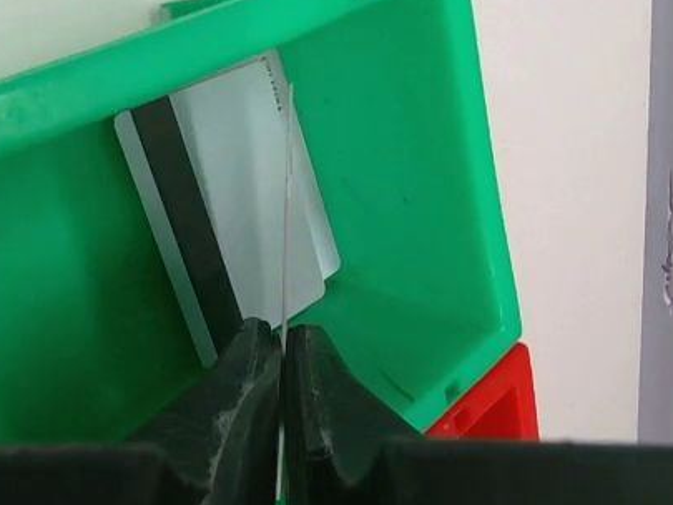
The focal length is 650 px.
Point [75, 218] lies at roughly 17.9 cm from the camera.
Of point [145, 346] and point [216, 47], the shallower in depth is point [216, 47].
From the look of it, point [5, 303] is 17.1 cm from the camera.
Looking at point [308, 171] and point [97, 494], the camera sits closer to point [97, 494].
